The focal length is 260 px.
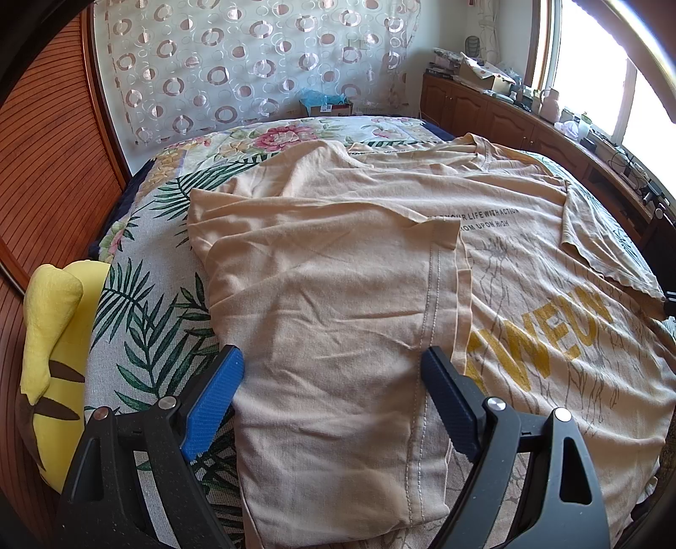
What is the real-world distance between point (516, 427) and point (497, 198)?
218 mm

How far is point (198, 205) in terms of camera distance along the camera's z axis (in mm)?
167

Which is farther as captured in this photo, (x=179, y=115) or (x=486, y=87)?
(x=179, y=115)

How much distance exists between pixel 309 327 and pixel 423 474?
0.084 meters

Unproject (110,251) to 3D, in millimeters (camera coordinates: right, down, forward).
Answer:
(-520, -75, 443)

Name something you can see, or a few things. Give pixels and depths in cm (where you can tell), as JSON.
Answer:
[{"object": "yellow plush toy", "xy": [51, 337]}, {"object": "wooden panel", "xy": [47, 177]}, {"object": "peach T-shirt", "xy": [528, 269], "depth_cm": 14.9}, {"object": "patterned curtain", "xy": [253, 63]}, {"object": "bed cover", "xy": [161, 337], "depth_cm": 12.5}]

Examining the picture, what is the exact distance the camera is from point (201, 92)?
4.022ft

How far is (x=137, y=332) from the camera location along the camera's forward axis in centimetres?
12.5

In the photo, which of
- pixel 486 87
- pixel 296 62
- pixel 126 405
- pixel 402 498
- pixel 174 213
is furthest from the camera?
pixel 296 62

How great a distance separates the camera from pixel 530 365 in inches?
4.32

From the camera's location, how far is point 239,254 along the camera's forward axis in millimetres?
142

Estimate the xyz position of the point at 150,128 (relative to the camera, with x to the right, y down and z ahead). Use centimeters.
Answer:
(-128.4, -109.8, 125.3)

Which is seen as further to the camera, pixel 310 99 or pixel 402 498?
pixel 310 99

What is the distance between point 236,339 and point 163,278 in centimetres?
8.2

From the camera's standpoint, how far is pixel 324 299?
0.126 m

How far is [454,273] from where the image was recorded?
135mm

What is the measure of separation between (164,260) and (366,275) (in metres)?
0.142

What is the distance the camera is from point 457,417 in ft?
0.231
